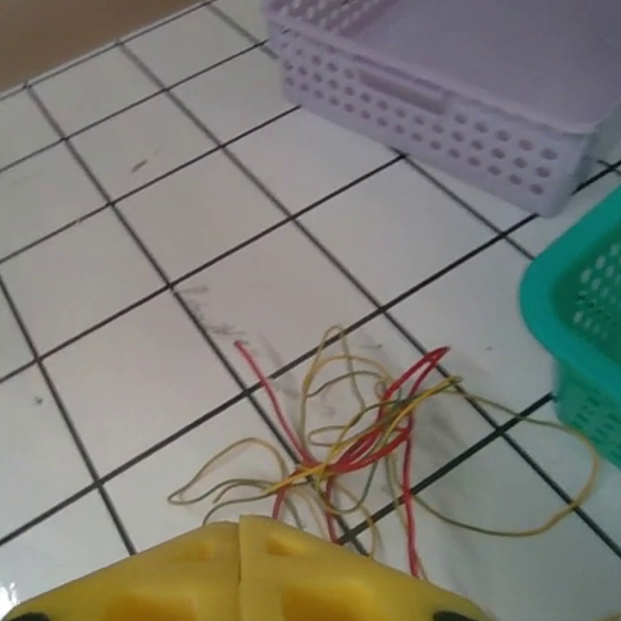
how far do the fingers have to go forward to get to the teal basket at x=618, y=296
8.5 in.
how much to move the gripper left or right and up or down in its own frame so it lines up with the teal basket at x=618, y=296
Right 7.8 in and down 2.0 in.
